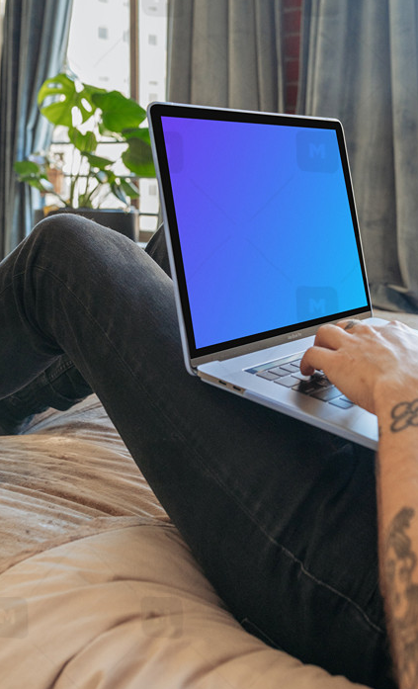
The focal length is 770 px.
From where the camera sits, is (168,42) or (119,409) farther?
(168,42)

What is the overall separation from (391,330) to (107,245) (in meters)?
0.34

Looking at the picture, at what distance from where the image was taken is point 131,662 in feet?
2.00

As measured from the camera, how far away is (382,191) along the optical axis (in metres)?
2.27

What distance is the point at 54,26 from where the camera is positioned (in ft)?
11.3

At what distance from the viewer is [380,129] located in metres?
2.23

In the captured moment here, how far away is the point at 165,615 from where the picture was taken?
0.67 metres

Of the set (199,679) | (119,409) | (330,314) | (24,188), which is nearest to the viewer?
(199,679)

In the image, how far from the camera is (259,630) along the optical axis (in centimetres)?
72

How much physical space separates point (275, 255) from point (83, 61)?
3.13 metres

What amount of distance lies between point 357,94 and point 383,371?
1.78m

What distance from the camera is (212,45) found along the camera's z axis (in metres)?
2.67

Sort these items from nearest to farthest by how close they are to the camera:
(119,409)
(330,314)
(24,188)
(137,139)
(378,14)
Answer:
(119,409) < (330,314) < (378,14) < (137,139) < (24,188)

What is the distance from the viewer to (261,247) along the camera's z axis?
0.91 metres

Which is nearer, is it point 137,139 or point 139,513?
point 139,513

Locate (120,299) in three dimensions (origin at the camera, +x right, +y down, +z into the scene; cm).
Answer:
(-9, -5, 82)

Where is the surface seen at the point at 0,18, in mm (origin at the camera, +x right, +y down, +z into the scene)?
(-1014, -1588, 3751)

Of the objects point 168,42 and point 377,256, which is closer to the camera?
point 377,256

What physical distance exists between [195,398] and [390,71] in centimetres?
177

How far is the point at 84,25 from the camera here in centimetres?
368

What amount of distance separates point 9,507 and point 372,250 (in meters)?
1.65

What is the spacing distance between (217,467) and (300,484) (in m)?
0.08

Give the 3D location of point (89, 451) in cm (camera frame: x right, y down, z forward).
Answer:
(-16, 15, 109)
